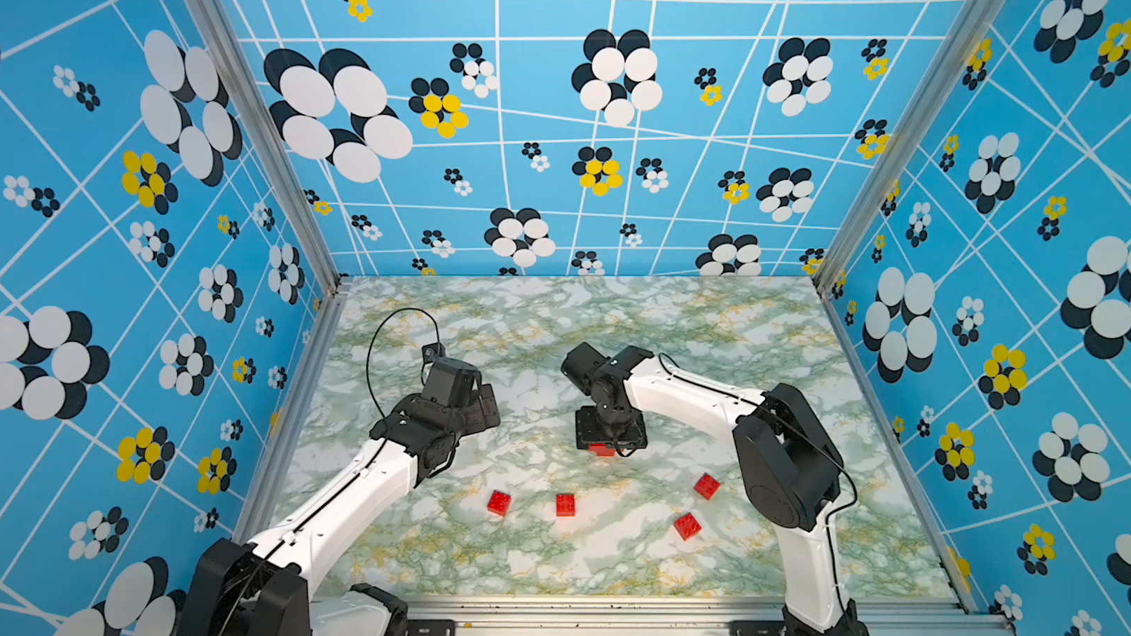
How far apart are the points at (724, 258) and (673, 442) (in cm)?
48.9
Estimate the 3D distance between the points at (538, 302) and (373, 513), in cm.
71.8
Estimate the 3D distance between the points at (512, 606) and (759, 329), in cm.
75.3
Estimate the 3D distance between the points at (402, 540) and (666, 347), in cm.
63.9
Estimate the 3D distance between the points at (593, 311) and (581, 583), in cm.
57.0
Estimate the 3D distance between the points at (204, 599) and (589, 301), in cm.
90.1
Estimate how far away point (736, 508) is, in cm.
88.7
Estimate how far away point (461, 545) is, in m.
0.847
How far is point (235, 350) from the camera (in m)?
0.899
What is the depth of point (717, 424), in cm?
57.6
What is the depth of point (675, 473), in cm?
92.5
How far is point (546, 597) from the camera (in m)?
0.809
